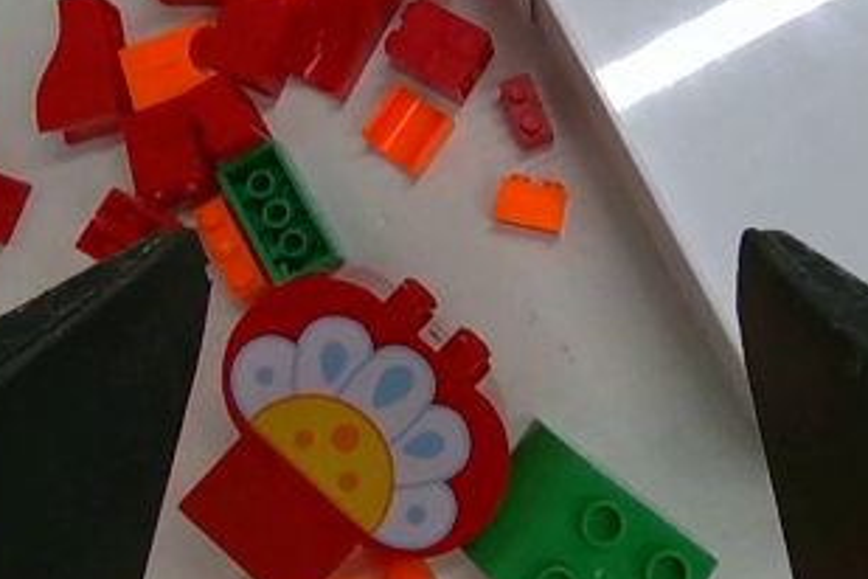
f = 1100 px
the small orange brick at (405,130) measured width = 18 mm
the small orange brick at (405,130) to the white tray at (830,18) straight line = 104 mm
